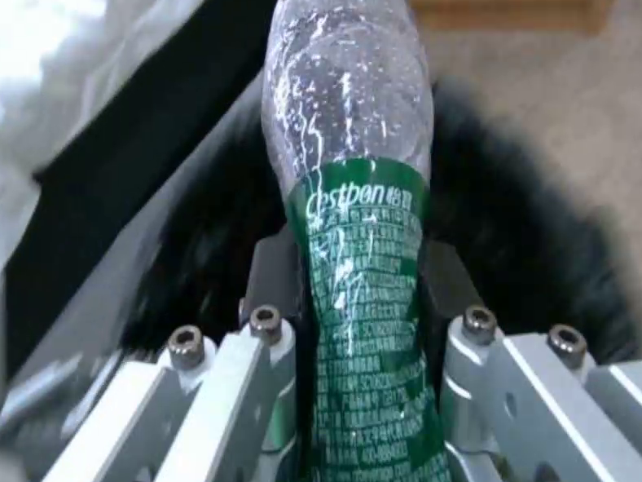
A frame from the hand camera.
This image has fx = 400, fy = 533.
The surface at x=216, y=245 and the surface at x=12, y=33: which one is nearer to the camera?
The surface at x=216, y=245 is the nearer one.

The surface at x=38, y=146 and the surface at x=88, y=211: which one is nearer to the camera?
The surface at x=38, y=146 is the nearer one.

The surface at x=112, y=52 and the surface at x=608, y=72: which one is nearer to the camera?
The surface at x=112, y=52 is the nearer one.

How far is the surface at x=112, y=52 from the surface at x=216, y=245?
roughly 37.7cm

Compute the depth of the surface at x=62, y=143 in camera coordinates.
Somewhere near 48.5cm.

